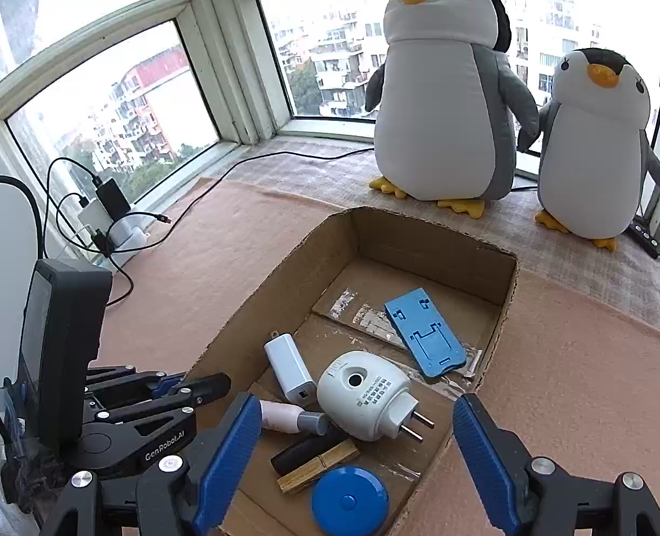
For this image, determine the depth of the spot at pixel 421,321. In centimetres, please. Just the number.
25.5
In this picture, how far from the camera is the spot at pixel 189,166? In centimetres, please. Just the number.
60.7
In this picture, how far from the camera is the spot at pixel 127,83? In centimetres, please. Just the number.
45.8
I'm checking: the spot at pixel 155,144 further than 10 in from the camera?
yes
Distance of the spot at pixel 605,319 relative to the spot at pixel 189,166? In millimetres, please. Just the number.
698
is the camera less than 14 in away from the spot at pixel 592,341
yes
